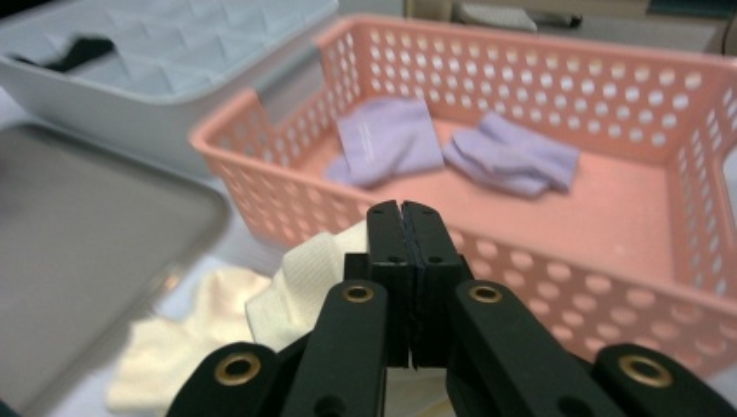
Query: Compute the depth of point column 722, row 190 in camera coordinates. Answer in a sentence.
Result: By my estimate, point column 722, row 190 is 21.0 centimetres from the camera.
Query: Which of these two is further from the camera: point column 211, row 153, point column 362, row 66? Answer in a sentence.
Result: Comparing point column 211, row 153 with point column 362, row 66, the object at greater depth is point column 362, row 66.
Query: Has point column 244, row 273 got more than 60 centimetres of space between it and the camera? Return a boolean.
Result: false
Query: Guess how far point column 683, row 80 is from the lens. Answer in a sentence.
Result: In camera coordinates, point column 683, row 80 has a depth of 25.6 centimetres.
Query: Distance of point column 312, row 150 from the lens? Answer in a sentence.
Result: Point column 312, row 150 appears at a camera distance of 32.2 centimetres.
Query: Please give distance of point column 211, row 153 from point column 362, row 66. Answer in a sentence.
Result: The straight-line distance between point column 211, row 153 and point column 362, row 66 is 20.2 centimetres.
Query: From the camera's point of view, is point column 185, row 136 more than 10 centimetres away? Return a boolean.
Result: true
Query: Give me the direct distance from point column 722, row 190 to point column 312, row 150. Answer in a sentence.
Result: The 3D distance between point column 722, row 190 and point column 312, row 150 comes to 27.3 centimetres.
